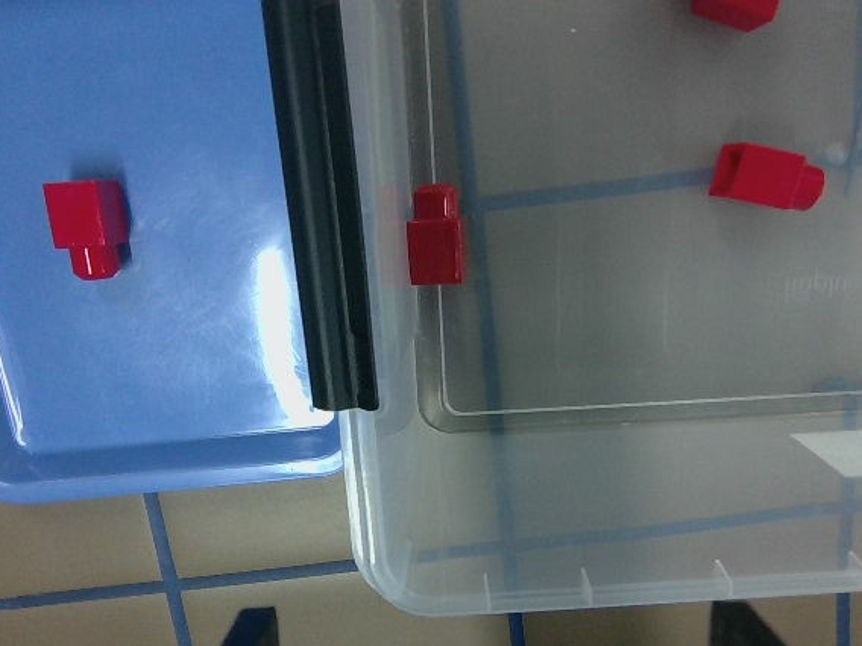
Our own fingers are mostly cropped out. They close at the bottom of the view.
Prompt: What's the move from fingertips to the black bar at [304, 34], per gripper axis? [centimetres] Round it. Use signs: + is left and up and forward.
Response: 6, 16, 10

